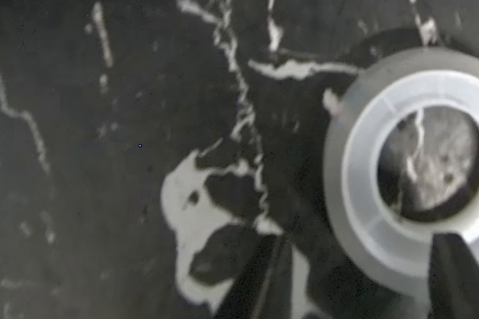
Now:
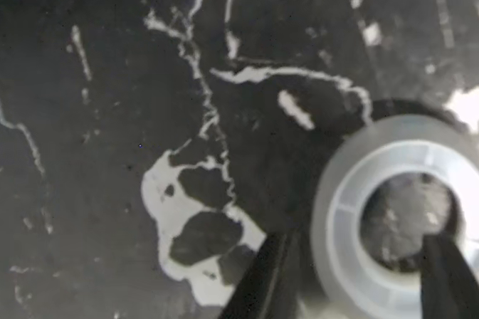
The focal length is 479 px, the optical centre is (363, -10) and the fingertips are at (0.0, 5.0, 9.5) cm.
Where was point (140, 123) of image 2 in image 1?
[165, 118]
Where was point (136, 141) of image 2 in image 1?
[158, 139]
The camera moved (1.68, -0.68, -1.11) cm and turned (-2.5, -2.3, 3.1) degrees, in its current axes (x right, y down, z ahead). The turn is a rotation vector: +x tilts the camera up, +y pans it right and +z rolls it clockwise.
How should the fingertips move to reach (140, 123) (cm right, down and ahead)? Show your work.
Same point in image 1: (165, 118)
Lens distortion: small
With the camera's turn undone = (165, 118) rotated by (2.5, 2.3, -3.1) degrees = (196, 104)
Disparity in x = 196 - 140 = 56 px
Pixels from centre = 196 - 363 = -167 px
Depth = (focal length * move right - pixels from centre * move ahead) / disparity = (479 * 1.68 - (-167) * (-1.11)) / 56 = (804.72 - 185.37) / 56 = 619.35 / 56 = 11.1 cm
Right of the camera: about -5.2 cm
Down from the camera: about 2.9 cm
From the fingertips = (right, down, depth) - fingertips = (-5.2, 2.9, 11.1) - (0.0, 5.0, 9.5) = (-5.2, -2.1, 1.6) cm
Would the fingertips close on that exact spot? no
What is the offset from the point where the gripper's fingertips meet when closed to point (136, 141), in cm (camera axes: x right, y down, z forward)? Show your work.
Same point in image 1: (158, 139)
Lens distortion: small
With the camera's turn undone = (158, 139) rotated by (2.5, 2.3, -3.1) degrees = (190, 124)
Disparity in x = 190 - 136 = 54 px
Pixels from centre = 190 - 363 = -173 px
Depth = (focal length * move right - pixels from centre * move ahead) / disparity = (479 * 1.68 - (-173) * (-1.11)) / 54 = (804.72 - 192.03) / 54 = 612.69 / 54 = 11.3 cm
Right of the camera: about -5.4 cm
Down from the camera: about 3.4 cm
From the fingertips = (right, down, depth) - fingertips = (-5.4, 3.4, 11.3) - (0.0, 5.0, 9.5) = (-5.4, -1.6, 1.8) cm
Would the fingertips close on that exact spot? no
